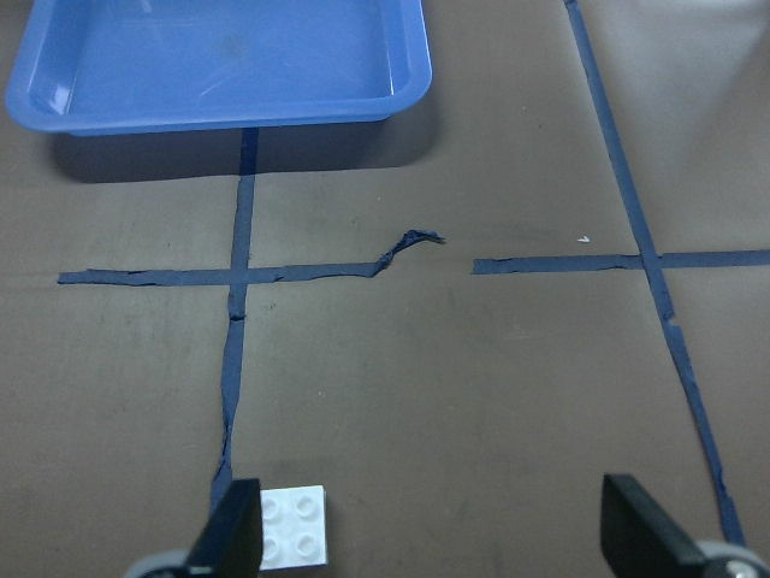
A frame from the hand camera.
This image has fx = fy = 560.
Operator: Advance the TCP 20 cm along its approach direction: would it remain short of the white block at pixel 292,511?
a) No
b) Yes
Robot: a) No
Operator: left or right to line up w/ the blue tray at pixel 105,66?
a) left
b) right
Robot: a) left
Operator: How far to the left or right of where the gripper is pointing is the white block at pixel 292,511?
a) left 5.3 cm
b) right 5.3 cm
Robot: a) left 5.3 cm
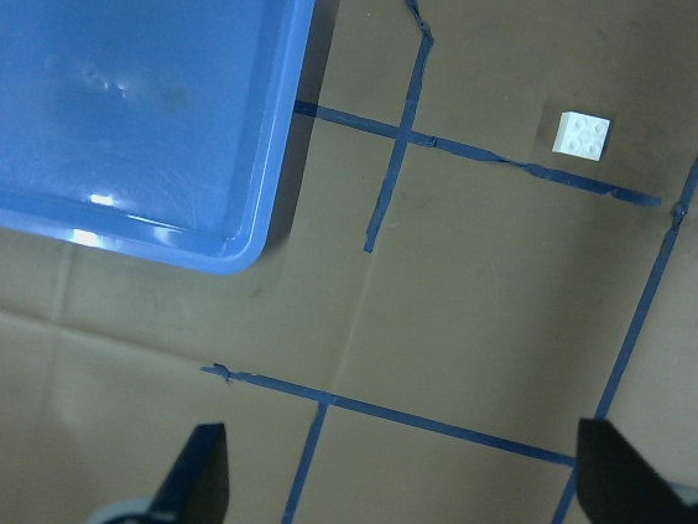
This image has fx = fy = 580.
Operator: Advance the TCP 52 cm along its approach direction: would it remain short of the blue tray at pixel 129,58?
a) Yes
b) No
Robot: b) No
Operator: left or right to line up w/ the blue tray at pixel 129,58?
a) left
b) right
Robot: a) left
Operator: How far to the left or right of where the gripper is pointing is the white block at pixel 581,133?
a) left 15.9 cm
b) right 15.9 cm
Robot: b) right 15.9 cm
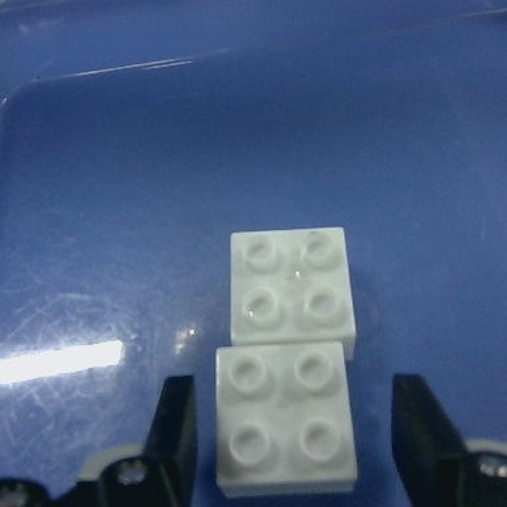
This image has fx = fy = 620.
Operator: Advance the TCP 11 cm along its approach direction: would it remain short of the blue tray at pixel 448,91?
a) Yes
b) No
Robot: b) No
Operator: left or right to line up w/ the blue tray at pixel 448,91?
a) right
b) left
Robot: a) right
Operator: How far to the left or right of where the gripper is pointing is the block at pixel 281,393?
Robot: left 0.4 cm
